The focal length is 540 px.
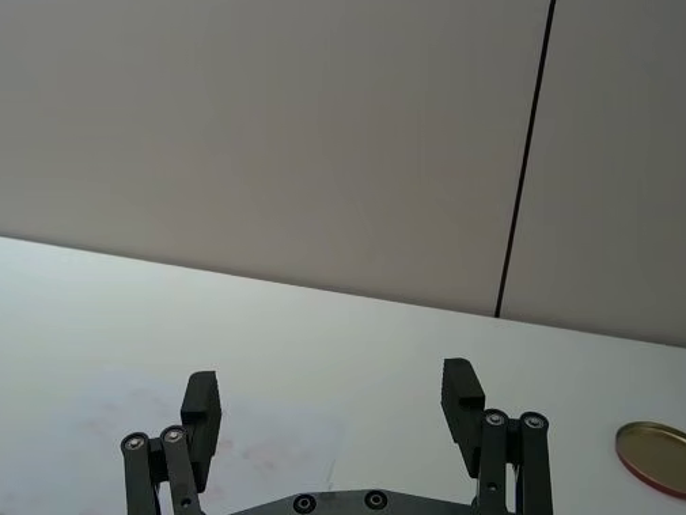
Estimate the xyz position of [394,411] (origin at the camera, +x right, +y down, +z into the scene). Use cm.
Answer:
(3.9, 11.8, 41.7)

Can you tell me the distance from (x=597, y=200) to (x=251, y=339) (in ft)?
1.111

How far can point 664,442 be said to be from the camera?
403 millimetres

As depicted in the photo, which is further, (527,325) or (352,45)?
(527,325)

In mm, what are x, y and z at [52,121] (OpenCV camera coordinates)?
(-328, -153, 580)

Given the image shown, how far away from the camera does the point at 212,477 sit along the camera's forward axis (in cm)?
34.3

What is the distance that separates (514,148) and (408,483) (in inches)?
11.90

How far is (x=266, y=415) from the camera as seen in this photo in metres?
0.401

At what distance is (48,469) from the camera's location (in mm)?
335

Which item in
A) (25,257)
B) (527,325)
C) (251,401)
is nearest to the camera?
(251,401)

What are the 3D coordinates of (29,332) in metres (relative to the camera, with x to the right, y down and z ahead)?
(-0.286, 0.068, 0.472)

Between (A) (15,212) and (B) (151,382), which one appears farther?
(A) (15,212)

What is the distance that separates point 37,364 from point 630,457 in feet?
1.511

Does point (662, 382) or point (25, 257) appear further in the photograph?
point (25, 257)

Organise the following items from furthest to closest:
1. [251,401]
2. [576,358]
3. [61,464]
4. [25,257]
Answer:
[25,257]
[576,358]
[251,401]
[61,464]

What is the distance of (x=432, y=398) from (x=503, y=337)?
0.416 feet

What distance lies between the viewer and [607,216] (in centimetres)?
49.8

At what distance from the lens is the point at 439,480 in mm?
358

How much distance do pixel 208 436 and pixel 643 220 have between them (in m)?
0.471

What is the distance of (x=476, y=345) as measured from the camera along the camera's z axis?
508mm

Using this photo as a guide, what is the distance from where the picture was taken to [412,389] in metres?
0.443

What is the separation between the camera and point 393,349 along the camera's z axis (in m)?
0.492

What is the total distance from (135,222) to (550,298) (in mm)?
462
